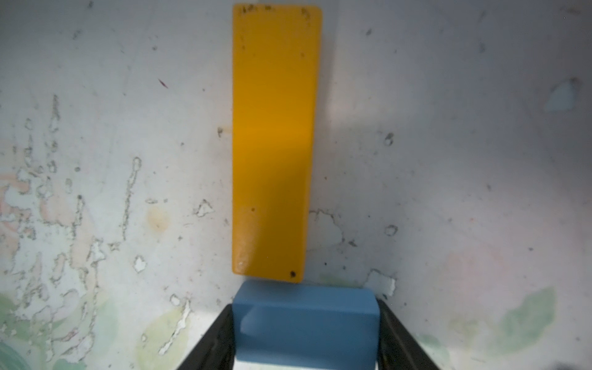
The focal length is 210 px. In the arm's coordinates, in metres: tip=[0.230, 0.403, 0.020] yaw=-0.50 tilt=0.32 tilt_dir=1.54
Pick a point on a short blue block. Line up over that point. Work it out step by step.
Short blue block: pixel (304, 320)
Going straight down, the gripper lands at: (298, 308)
Error right in the image ≈ 0.004 m
Error up in the image ≈ 0.007 m, after correcting for the viewing angle (in raw pixels, the point is below the landing spot)
Image right, in the arm's axes = (cos(yaw), sin(yaw)) = (cos(-0.50), sin(-0.50)) = (0.878, -0.479)
Image up, in the arm's axes = (-sin(yaw), cos(yaw)) = (0.479, 0.878)
Move = error right * image right + error up * image up = 0.004 * (0.878, -0.479) + 0.007 * (0.479, 0.878) = (0.007, 0.004) m
New position = tip + move = (0.230, 0.403) + (0.007, 0.004) = (0.237, 0.407) m
Length of the move = sqrt(0.007^2 + 0.004^2) = 0.008 m
Already lined up (within 0.02 m)? 0.008 < 0.02, so yes
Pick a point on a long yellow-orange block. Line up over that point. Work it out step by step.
Long yellow-orange block: pixel (274, 137)
Going straight down, the gripper lands at: (298, 308)
Error right in the image ≈ -0.007 m
Error up in the image ≈ 0.070 m
Image right, in the arm's axes = (cos(yaw), sin(yaw)) = (cos(-0.50), sin(-0.50)) = (0.878, -0.479)
Image up, in the arm's axes = (-sin(yaw), cos(yaw)) = (0.479, 0.878)
Move = error right * image right + error up * image up = -0.007 * (0.878, -0.479) + 0.070 * (0.479, 0.878) = (0.027, 0.065) m
New position = tip + move = (0.230, 0.403) + (0.027, 0.065) = (0.257, 0.468) m
Length of the move = sqrt(0.027^2 + 0.065^2) = 0.070 m
Already lined up (within 0.02 m)? 0.070 >= 0.02, so no
